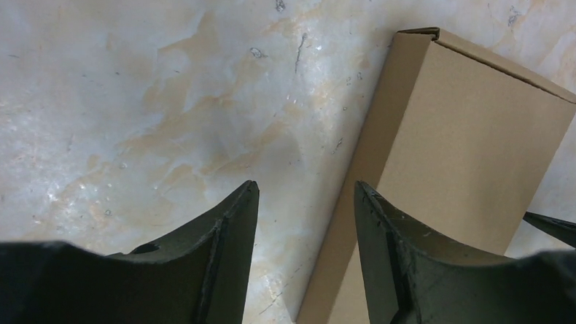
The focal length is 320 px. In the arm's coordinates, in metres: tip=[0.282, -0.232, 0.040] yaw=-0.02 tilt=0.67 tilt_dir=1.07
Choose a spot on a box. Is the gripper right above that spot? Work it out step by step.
Box: pixel (469, 119)
Spot straight below the gripper: (288, 170)
Gap right in the image: about 0.091 m
Gap up in the image: about 0.029 m
Image right, in the arm's axes = (cos(yaw), sin(yaw)) = (cos(-0.02), sin(-0.02)) = (1.000, -0.020)
Image up, in the arm's axes = (-sin(yaw), cos(yaw)) = (0.020, 1.000)
Move = gap right * image right + gap up * image up = 0.091 * (1.000, -0.020) + 0.029 * (0.020, 1.000) = (0.092, 0.027) m
New position = tip + move = (0.282, -0.232) + (0.092, 0.027) = (0.374, -0.205) m
Length of the move = sqrt(0.092^2 + 0.027^2) = 0.096 m
Lined up (within 0.02 m)? 0.096 >= 0.02, so no
